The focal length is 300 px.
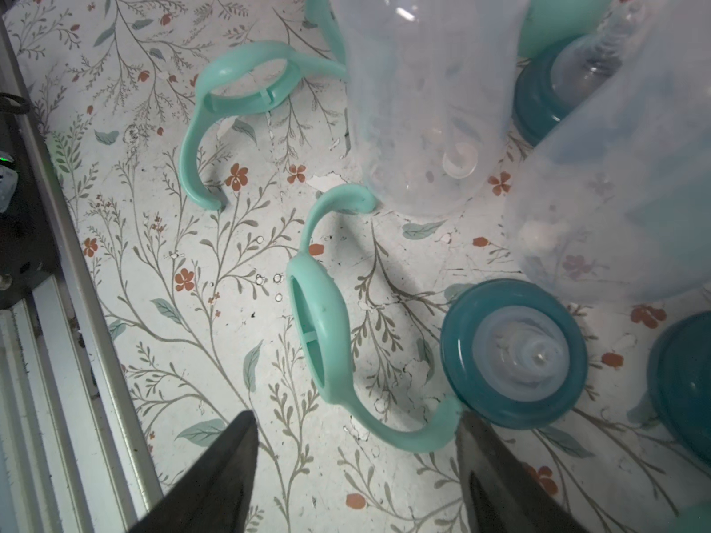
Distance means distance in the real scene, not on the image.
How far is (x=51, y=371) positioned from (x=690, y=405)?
0.376 meters

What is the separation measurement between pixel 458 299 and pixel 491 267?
0.092ft

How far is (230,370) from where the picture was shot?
0.622ft

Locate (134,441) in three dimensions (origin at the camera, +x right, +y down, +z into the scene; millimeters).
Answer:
(-142, 105, 195)

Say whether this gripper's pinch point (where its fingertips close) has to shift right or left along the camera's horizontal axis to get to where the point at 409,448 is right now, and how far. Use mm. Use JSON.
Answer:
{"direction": "right", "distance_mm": 25}

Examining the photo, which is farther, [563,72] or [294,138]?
[294,138]

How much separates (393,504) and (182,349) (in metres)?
0.155

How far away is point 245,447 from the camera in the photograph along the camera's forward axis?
8.3 centimetres

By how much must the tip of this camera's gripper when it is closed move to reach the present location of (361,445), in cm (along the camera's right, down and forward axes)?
(0.2, 4.3, 6.9)

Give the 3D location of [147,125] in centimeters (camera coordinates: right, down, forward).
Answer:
(-17.4, -11.0, 24.7)

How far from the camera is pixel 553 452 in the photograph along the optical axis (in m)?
0.147

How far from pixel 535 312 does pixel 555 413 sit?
0.139 feet

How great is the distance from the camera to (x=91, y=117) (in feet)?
0.863

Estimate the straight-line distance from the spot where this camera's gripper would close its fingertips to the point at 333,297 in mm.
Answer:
47

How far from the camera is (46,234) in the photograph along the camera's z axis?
0.787ft

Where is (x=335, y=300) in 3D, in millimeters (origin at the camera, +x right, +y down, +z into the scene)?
(-8, 13, 122)

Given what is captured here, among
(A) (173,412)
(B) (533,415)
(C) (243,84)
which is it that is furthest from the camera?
(C) (243,84)

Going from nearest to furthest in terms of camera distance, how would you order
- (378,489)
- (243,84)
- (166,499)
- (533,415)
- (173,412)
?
1. (166,499)
2. (533,415)
3. (378,489)
4. (173,412)
5. (243,84)

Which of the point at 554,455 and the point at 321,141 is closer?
the point at 554,455

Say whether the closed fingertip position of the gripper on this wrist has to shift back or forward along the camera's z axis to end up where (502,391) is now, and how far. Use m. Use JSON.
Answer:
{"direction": "forward", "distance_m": 0.041}

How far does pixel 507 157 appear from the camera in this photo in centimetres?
18.0

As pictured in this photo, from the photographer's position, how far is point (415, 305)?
0.572 ft

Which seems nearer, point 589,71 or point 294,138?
point 589,71

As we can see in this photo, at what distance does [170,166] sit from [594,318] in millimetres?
298

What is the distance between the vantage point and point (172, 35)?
26.4cm

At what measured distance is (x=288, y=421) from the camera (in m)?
0.176

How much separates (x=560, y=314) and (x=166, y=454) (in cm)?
23.6
